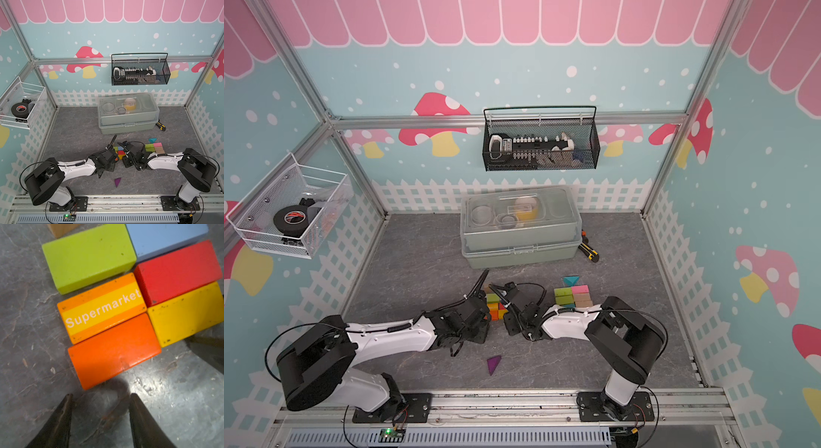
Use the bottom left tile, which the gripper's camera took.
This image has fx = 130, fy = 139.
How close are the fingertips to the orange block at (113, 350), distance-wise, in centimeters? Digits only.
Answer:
4.1
